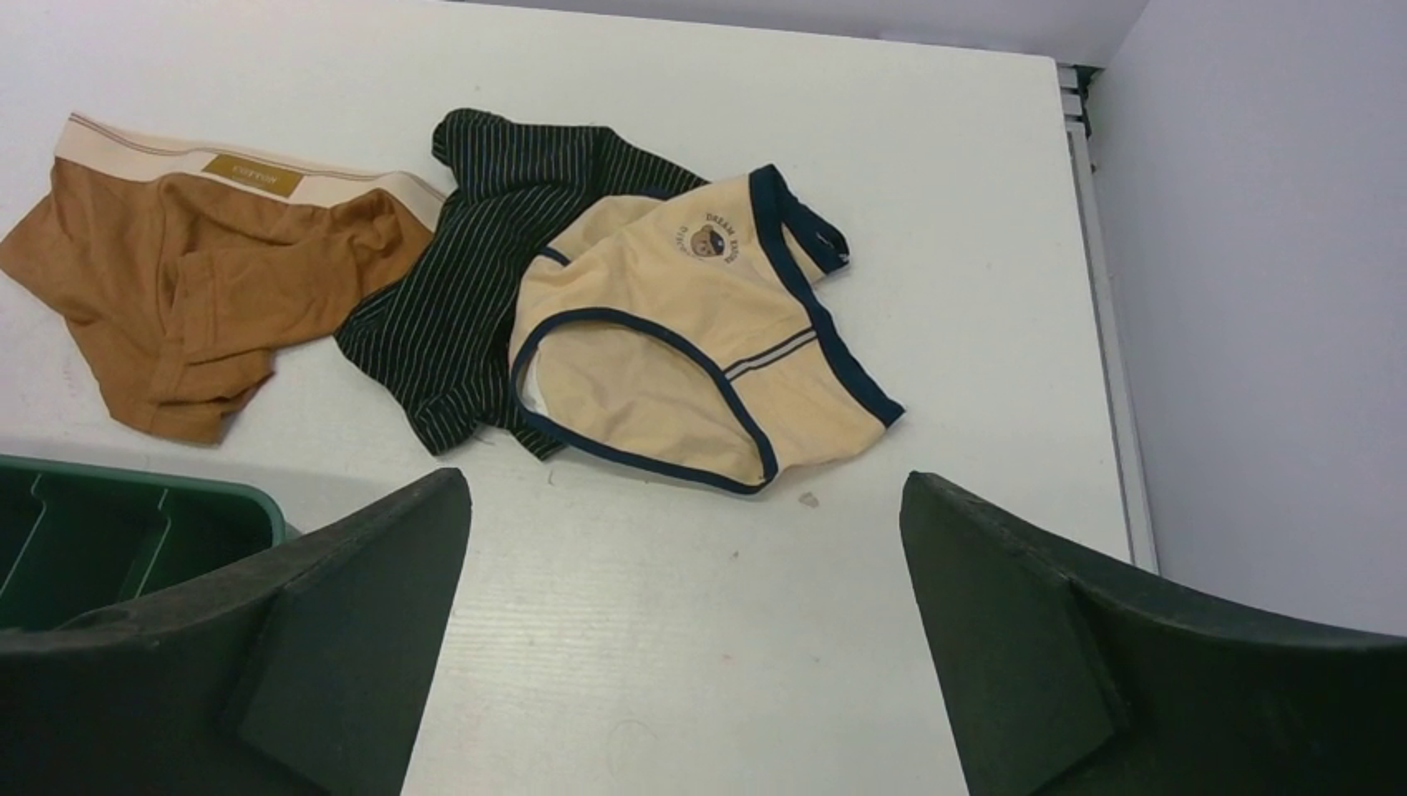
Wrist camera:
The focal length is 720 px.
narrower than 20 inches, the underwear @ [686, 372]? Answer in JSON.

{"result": true}

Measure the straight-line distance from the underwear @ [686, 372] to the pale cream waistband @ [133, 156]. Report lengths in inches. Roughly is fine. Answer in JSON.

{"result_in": 16}

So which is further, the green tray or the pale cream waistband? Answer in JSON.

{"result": "pale cream waistband"}

